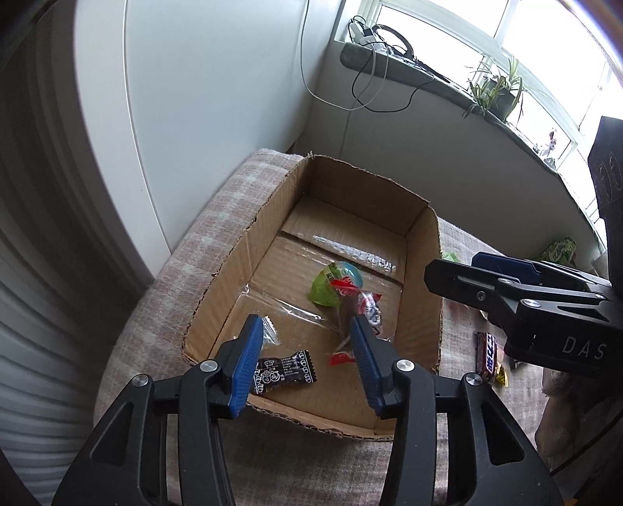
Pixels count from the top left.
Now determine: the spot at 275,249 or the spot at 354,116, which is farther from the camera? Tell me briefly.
The spot at 354,116 is further away.
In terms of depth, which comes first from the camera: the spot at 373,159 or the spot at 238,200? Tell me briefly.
Going with the spot at 238,200.
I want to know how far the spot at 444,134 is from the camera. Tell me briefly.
It's 0.547 m away.
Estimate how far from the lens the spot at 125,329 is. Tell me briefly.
Somewhere near 0.173 m.
